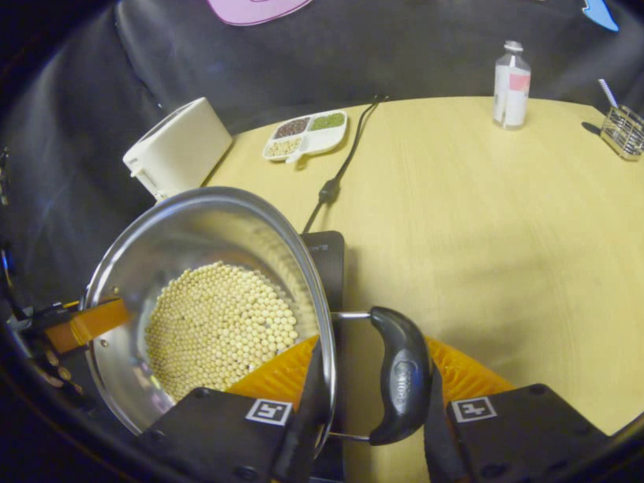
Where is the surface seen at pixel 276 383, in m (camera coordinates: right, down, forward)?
(-0.021, 0.065, 0.087)

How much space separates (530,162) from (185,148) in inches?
22.20

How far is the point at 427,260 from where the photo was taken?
23.6 centimetres

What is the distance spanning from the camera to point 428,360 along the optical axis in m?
0.090

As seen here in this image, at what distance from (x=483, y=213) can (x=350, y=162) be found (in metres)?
0.208

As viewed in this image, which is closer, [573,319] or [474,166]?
[573,319]

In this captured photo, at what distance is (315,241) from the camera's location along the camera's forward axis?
0.234 meters

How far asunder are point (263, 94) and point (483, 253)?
578mm

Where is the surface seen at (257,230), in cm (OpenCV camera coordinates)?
(-4.5, -0.9, 17.1)

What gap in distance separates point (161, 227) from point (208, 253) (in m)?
0.055

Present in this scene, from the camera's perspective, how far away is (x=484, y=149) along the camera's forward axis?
30.0cm

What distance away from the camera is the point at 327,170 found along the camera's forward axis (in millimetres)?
362

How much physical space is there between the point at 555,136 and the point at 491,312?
0.401 m

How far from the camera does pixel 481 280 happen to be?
0.204 m

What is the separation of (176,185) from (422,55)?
54.5 centimetres

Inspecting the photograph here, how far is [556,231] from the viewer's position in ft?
0.642

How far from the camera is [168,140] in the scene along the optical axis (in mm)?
334

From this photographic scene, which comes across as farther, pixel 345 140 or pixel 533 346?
pixel 345 140

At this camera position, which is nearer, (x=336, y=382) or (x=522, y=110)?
(x=336, y=382)

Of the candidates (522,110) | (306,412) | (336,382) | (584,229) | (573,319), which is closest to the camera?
(306,412)

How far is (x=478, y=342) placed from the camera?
17.2cm

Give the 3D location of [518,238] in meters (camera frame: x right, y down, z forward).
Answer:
(0.208, -0.002, 0.212)

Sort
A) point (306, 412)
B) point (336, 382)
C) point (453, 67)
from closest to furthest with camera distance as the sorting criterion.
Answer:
point (306, 412) < point (336, 382) < point (453, 67)
